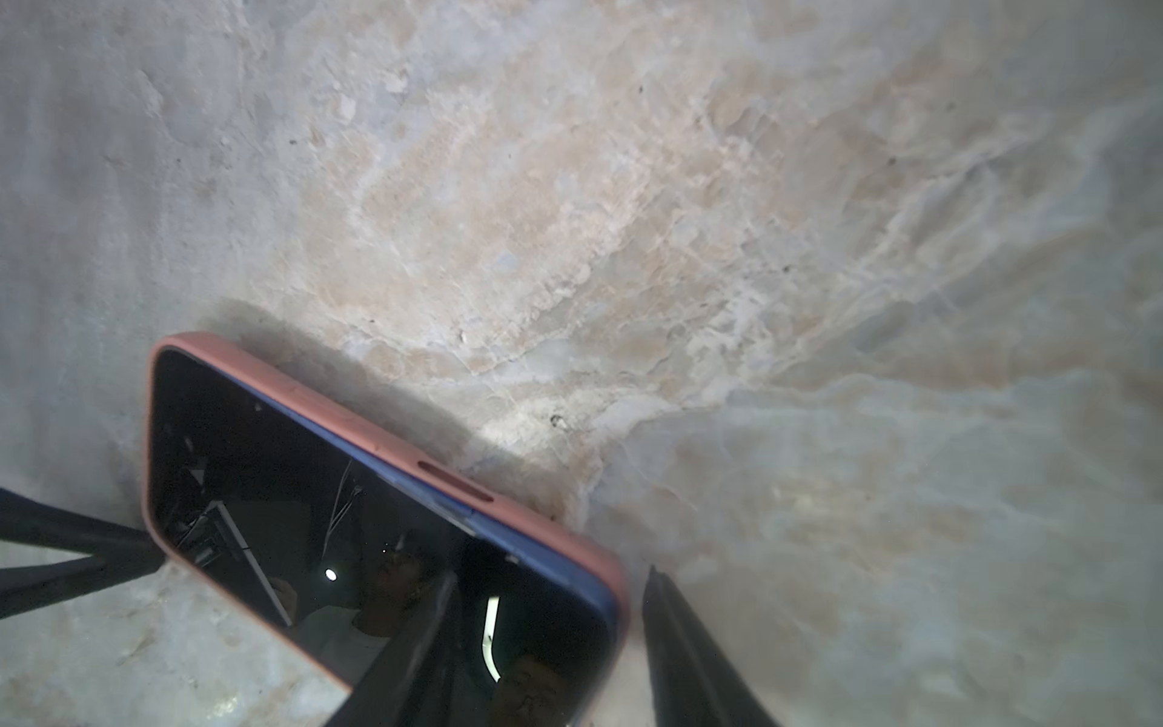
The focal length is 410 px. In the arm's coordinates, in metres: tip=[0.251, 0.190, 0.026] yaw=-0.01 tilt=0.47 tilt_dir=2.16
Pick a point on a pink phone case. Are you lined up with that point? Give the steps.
Pink phone case: at (212, 349)
Going straight down, the gripper lands at: (546, 596)
Error right in the picture ≈ -0.099 m
Error up in the picture ≈ 0.052 m
Picture right, in the arm's axes = (cos(yaw), sin(yaw)) = (cos(-0.01), sin(-0.01)) = (1.000, -0.010)
Picture up, in the arm's axes = (-sin(yaw), cos(yaw)) = (0.010, 1.000)
Move = error right × picture right + error up × picture up = -0.099 × (1.000, -0.010) + 0.052 × (0.010, 1.000) = (-0.098, 0.053) m
Target = tip + move = (0.251, 0.190) + (-0.098, 0.053) = (0.153, 0.243) m
Length of the move = √((-0.098)² + 0.053²) = 0.111 m
Lined up (within 0.02 m)? 0.111 ≥ 0.02, so no
